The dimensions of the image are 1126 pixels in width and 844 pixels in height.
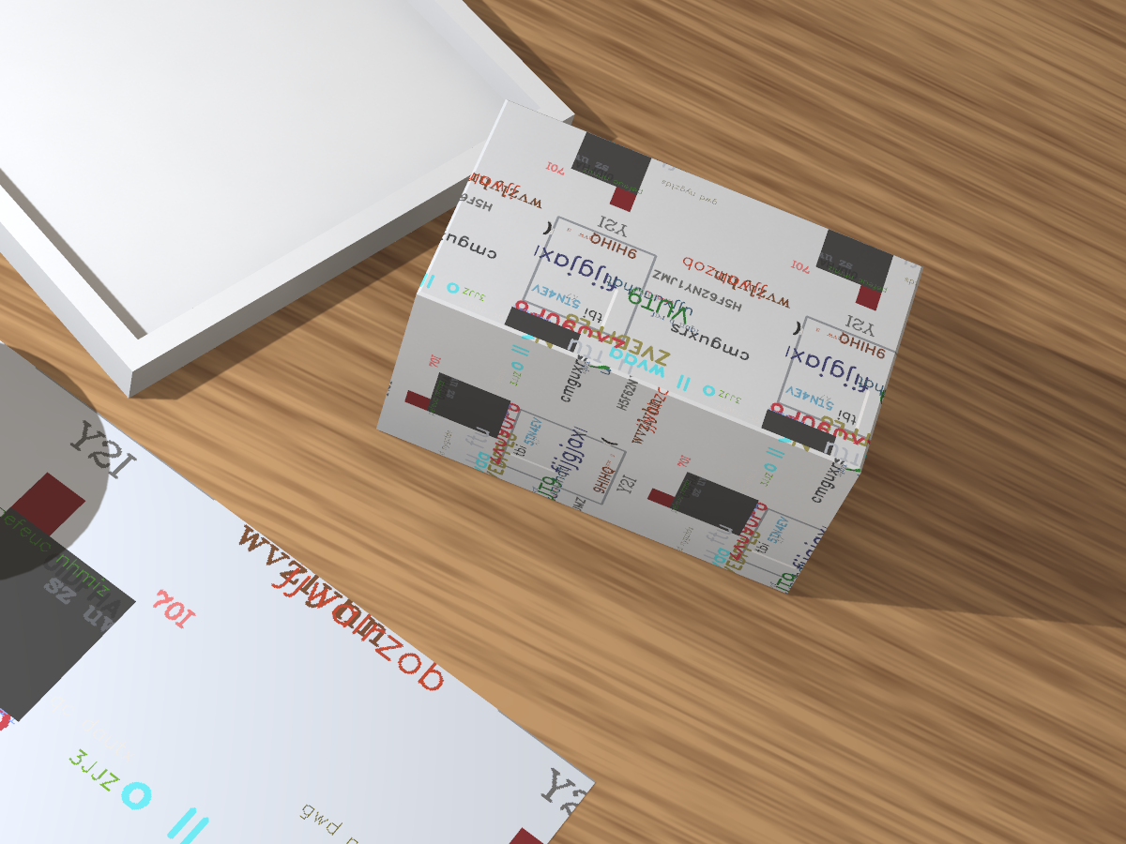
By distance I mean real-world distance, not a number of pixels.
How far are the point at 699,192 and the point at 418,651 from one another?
149 millimetres

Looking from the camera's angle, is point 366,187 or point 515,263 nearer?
point 515,263

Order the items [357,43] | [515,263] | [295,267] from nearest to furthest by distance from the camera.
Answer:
[515,263] → [295,267] → [357,43]

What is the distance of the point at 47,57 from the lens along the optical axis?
76.9 centimetres

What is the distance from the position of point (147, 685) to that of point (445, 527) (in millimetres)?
97

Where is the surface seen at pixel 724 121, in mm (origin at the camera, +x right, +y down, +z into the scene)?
(52, -97, 819)

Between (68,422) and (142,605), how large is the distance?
6.0cm

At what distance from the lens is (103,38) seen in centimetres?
77.7

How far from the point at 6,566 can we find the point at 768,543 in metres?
0.208

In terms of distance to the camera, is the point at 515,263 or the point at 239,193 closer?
the point at 515,263

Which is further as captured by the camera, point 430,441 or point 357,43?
point 357,43

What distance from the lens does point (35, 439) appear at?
701 millimetres

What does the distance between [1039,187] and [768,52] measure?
9.9 centimetres

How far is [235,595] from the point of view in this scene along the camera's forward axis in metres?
0.688

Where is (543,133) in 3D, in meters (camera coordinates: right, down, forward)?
(-0.005, -0.080, 0.709)

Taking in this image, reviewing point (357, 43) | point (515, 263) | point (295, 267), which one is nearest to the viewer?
point (515, 263)

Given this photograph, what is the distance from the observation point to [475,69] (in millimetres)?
803

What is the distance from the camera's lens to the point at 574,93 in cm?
81.1

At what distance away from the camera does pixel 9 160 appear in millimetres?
745

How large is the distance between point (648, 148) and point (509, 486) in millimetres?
138

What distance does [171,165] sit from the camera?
2.485 feet

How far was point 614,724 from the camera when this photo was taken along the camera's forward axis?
2.274 ft

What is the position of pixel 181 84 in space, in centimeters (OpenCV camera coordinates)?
(-11.6, -10.2, 77.5)
